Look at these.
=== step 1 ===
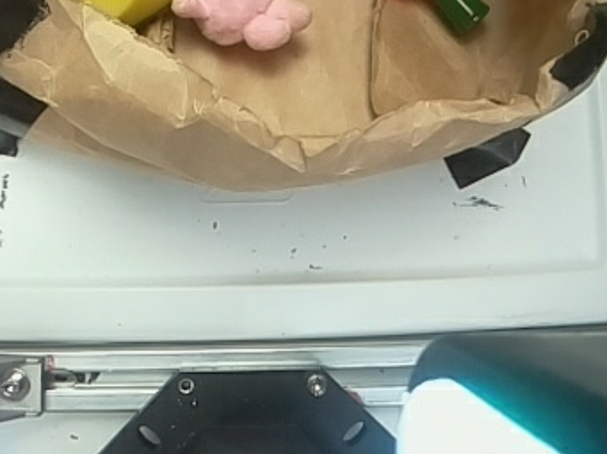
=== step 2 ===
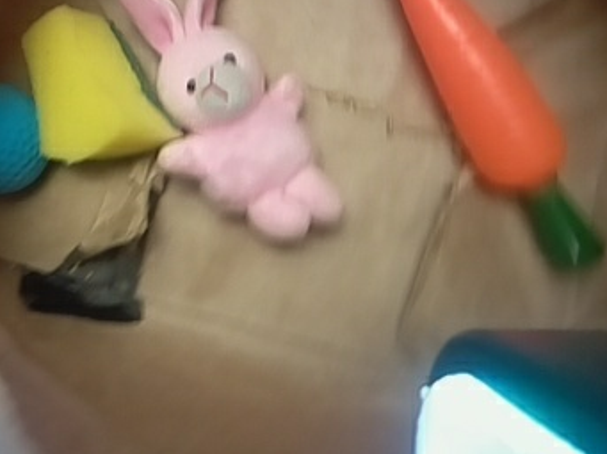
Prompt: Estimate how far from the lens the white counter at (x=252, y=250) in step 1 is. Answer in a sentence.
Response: The range from the camera to the white counter at (x=252, y=250) in step 1 is 29.2 cm.

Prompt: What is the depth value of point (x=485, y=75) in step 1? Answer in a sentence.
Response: Along the camera's viewing axis, point (x=485, y=75) in step 1 is 31.2 cm out.

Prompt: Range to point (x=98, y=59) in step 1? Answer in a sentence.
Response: Along the camera's viewing axis, point (x=98, y=59) in step 1 is 16.9 cm out.

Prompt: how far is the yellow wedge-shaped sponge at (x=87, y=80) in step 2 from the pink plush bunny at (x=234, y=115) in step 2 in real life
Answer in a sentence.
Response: As the crow flies, the pink plush bunny at (x=234, y=115) in step 2 to the yellow wedge-shaped sponge at (x=87, y=80) in step 2 is 5.0 cm.

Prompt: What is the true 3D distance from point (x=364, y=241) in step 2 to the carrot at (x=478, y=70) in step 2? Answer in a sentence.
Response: The direct distance between point (x=364, y=241) in step 2 and the carrot at (x=478, y=70) in step 2 works out to 7.2 cm.

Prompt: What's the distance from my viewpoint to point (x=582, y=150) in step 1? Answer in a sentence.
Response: The camera is separated from point (x=582, y=150) in step 1 by 32.6 cm.

